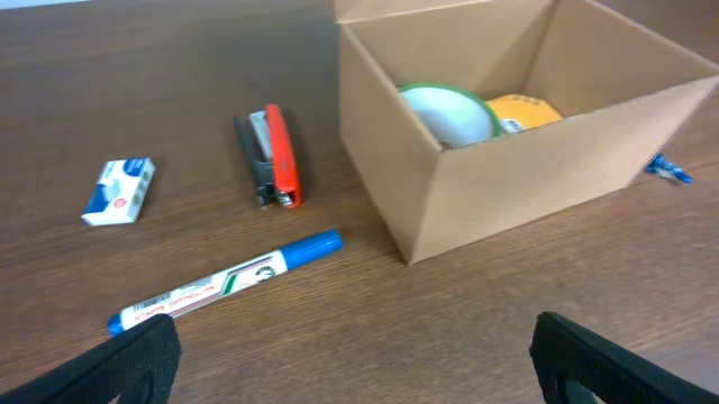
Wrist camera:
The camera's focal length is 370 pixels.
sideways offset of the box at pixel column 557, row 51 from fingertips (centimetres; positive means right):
16.7
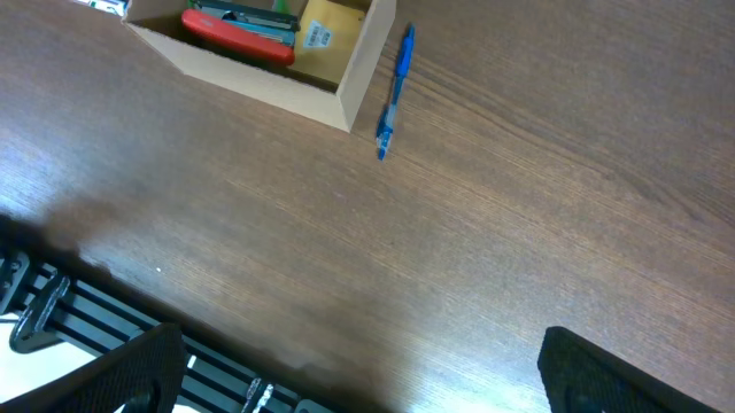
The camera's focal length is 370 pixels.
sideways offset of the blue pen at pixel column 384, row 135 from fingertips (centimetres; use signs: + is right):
1.8
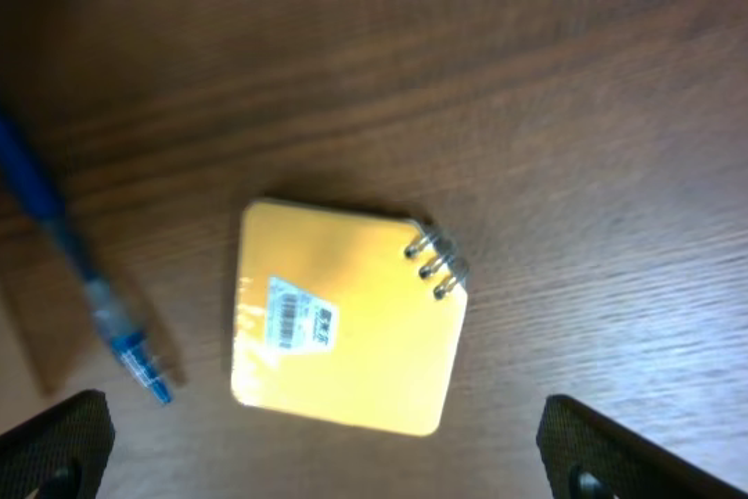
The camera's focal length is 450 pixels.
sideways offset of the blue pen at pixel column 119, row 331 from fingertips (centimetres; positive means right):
-8.4
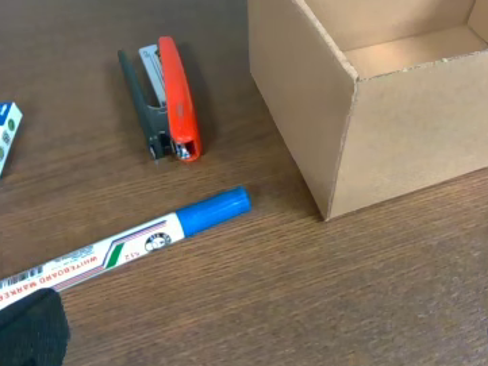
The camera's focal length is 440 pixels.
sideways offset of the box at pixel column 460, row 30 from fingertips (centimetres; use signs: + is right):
14.2
